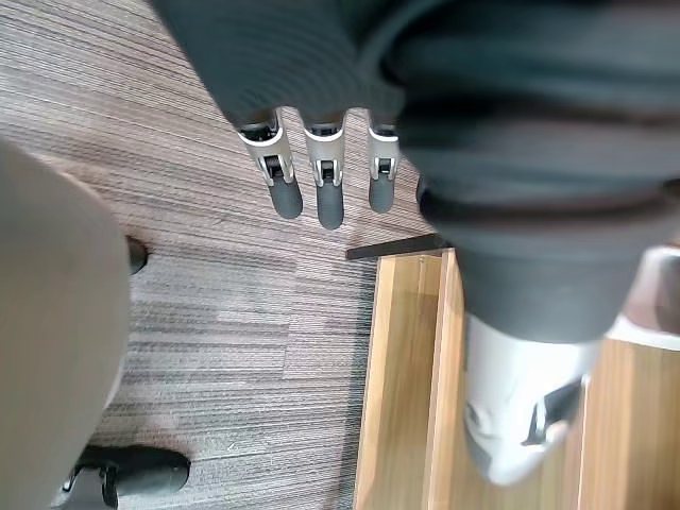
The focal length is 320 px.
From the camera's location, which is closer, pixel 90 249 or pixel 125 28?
pixel 90 249

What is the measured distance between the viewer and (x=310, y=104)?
0.267 ft

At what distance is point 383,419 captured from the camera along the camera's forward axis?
1.781ft

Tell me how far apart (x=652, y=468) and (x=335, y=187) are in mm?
360

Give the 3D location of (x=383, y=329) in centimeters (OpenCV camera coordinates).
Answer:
(5.9, 11.4, 55.0)

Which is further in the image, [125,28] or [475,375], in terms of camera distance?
[125,28]

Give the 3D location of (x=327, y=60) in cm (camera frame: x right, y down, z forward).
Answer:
(-0.4, -4.1, 6.5)

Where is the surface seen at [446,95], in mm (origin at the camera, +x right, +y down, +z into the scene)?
(16, -27, 52)

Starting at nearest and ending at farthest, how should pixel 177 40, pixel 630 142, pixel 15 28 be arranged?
pixel 630 142 → pixel 177 40 → pixel 15 28

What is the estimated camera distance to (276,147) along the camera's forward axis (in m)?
0.132

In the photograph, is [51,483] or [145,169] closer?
[51,483]

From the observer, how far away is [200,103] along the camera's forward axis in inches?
20.25

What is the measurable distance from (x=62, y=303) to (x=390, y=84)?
0.487ft

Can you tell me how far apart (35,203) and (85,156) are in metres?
0.428

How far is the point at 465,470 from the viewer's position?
37.8 centimetres

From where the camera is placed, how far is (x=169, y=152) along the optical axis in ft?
1.630

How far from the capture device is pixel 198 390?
51.8 centimetres

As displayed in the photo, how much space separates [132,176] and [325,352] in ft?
1.409

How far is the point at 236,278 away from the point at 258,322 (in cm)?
8.5

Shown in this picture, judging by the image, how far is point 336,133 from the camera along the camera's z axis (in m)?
0.128

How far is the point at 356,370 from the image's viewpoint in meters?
0.644

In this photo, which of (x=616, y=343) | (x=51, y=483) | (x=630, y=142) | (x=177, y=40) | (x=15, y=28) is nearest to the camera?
(x=630, y=142)

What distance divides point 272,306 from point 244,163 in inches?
9.91
